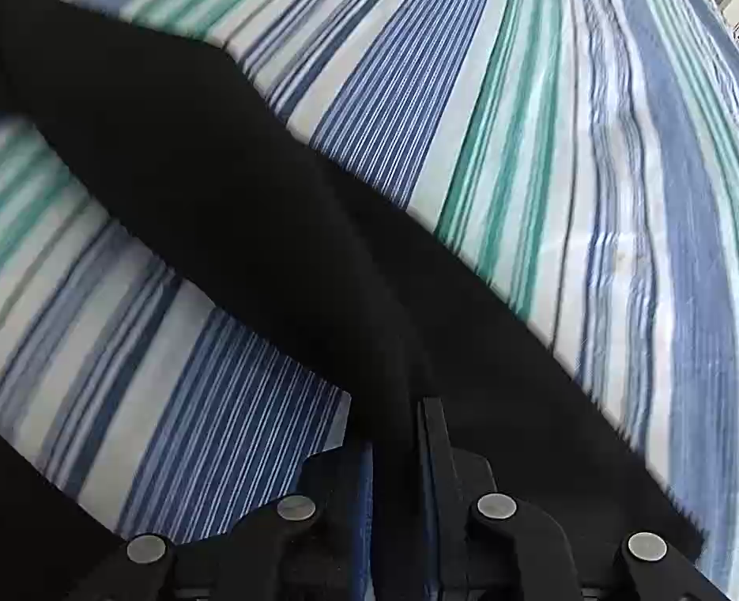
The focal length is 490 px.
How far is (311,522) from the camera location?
0.07m

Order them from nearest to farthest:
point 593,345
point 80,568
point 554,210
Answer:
point 80,568
point 593,345
point 554,210

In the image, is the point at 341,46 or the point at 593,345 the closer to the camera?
the point at 593,345

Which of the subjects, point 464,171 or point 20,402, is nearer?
point 20,402

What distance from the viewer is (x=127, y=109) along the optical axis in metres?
0.16

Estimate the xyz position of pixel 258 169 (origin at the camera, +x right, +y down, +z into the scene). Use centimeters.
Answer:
(-3.8, -4.4, 15.8)

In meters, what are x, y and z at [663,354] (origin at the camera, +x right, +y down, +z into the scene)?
(0.138, 0.027, 0.199)

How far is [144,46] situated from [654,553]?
0.791 ft

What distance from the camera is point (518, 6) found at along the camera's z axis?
316mm

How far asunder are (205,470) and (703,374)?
227 mm

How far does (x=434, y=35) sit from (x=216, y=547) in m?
0.29

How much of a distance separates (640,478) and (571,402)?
0.148ft

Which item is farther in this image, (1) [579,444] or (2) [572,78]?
(2) [572,78]

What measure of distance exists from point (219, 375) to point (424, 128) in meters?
0.15

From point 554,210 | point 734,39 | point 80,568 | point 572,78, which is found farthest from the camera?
point 734,39

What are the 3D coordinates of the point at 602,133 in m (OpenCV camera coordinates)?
(0.144, -0.104, 0.264)

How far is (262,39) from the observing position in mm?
224

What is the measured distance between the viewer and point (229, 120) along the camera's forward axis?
0.16m

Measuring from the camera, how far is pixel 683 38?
445mm

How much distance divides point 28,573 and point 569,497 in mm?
178

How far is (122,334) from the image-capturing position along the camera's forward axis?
5.68 inches

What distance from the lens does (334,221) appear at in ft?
0.52

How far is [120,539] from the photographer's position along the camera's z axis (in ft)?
0.37
